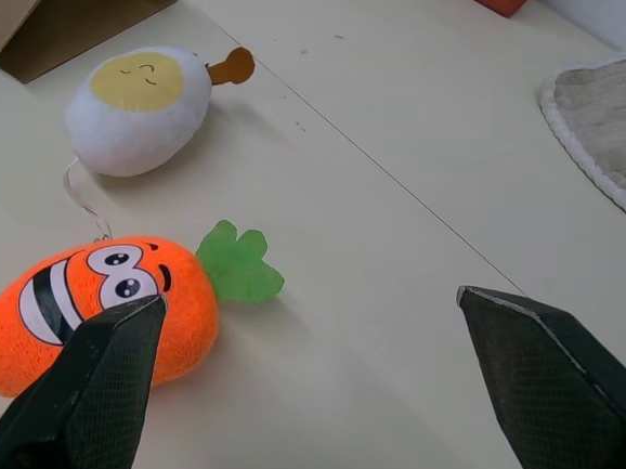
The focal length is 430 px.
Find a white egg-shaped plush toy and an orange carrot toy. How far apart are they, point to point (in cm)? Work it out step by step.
White egg-shaped plush toy: at (141, 103), depth ~ 22.6 cm
Orange carrot toy: at (25, 327), depth ~ 15.4 cm
Gap across the image ~ 11.0 cm
Depth gap = 22.6 - 15.4 = 7.2 cm
Straight-line distance = sqrt(gap across the image**2 + depth gap**2) = sqrt(11.0**2 + 7.2**2) = 13.1 cm
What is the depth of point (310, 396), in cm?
21.0
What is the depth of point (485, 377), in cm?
9.4
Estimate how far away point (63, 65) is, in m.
0.311
